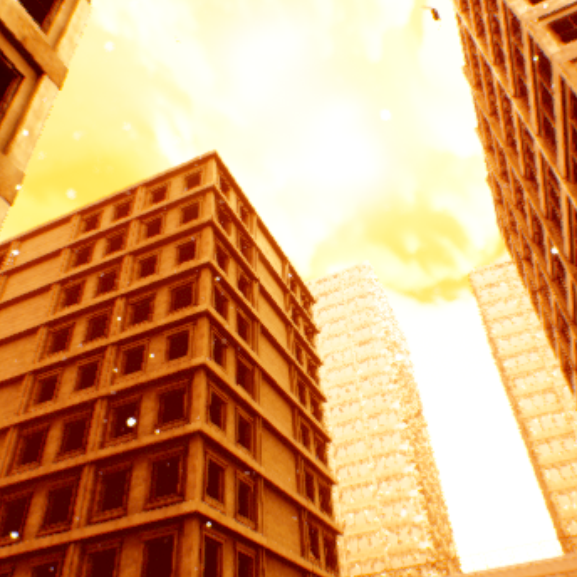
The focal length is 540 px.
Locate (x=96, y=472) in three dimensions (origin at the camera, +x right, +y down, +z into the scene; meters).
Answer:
(-7.77, 7.51, 21.85)

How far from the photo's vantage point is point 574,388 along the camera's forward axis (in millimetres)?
32784

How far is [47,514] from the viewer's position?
21.7 meters

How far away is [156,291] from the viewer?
27481mm

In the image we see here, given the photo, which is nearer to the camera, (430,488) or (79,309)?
(79,309)

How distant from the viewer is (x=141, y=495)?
66.5 feet

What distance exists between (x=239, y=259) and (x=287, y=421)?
9631mm

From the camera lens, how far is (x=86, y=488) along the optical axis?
21355 mm

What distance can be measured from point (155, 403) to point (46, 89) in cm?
1619

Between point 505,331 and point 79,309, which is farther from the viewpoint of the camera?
point 505,331

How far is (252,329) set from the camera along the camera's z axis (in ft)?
97.2

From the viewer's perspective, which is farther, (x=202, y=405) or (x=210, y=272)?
(x=210, y=272)

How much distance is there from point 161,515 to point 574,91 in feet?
63.3

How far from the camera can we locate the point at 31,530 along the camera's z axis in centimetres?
2156

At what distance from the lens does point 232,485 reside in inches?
867

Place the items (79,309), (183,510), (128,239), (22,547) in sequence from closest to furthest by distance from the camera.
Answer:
1. (183,510)
2. (22,547)
3. (79,309)
4. (128,239)

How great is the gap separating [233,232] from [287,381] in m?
9.49

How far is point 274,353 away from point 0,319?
16.2 meters

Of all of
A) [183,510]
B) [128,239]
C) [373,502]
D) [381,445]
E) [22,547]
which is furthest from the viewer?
[381,445]

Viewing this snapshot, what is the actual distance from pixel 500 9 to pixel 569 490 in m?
53.5

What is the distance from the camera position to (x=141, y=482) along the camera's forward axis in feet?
67.8

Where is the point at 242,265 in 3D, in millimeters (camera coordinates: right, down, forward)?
(-2607, -1232, 31168)

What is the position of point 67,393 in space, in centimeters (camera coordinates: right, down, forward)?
(-1039, 503, 2565)
